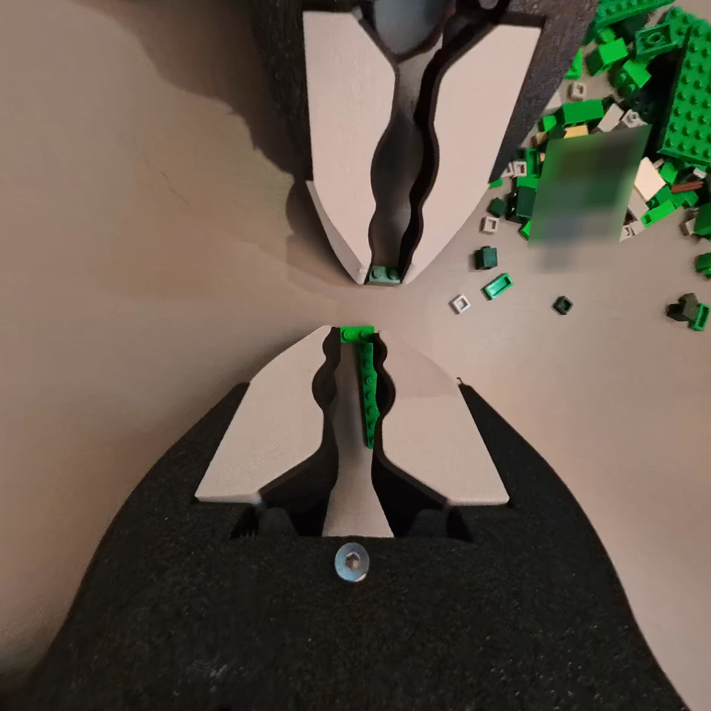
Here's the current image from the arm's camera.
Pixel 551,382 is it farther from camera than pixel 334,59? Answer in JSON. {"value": true}
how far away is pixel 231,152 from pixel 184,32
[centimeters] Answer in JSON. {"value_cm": 5.7}
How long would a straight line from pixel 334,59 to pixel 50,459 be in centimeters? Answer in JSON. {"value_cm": 19.6}
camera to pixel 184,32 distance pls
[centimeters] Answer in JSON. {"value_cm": 14.1}
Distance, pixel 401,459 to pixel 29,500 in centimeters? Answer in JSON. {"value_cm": 18.0}
